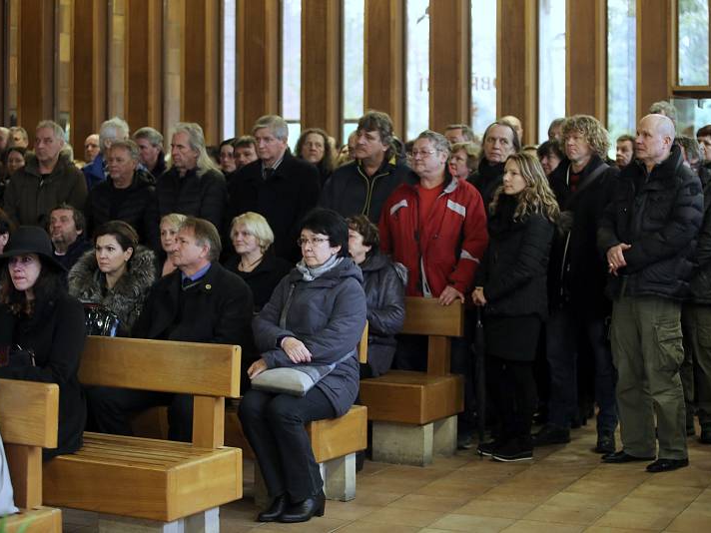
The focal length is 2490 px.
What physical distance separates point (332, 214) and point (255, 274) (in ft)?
5.70

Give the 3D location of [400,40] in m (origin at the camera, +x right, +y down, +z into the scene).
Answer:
(0.44, -2.17, 23.89)

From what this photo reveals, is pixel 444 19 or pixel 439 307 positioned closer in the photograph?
pixel 439 307

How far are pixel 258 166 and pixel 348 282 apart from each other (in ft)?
13.7

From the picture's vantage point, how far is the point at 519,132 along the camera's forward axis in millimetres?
15547

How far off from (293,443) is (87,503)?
4.34 ft

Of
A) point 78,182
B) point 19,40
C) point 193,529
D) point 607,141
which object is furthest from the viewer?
point 19,40

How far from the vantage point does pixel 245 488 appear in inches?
462

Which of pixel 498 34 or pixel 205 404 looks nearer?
pixel 205 404

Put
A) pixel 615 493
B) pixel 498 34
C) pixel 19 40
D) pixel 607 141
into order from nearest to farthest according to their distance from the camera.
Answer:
pixel 615 493, pixel 607 141, pixel 498 34, pixel 19 40

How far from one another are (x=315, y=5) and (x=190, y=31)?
1.93m

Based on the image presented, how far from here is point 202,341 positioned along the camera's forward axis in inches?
446

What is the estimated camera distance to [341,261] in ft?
37.2

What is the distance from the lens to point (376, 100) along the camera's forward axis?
78.6 ft

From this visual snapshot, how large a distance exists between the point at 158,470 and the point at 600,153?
16.8 feet

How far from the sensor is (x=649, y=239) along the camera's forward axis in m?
12.1

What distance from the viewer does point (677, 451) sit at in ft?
40.5

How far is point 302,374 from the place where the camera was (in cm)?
1062

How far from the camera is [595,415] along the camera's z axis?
15.6 metres

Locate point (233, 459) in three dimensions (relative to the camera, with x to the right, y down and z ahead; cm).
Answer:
(-48, 76, 975)

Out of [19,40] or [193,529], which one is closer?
[193,529]

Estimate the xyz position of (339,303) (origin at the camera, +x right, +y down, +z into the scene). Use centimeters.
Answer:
(-7, 17, 1116)

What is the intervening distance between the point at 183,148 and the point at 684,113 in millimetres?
7190
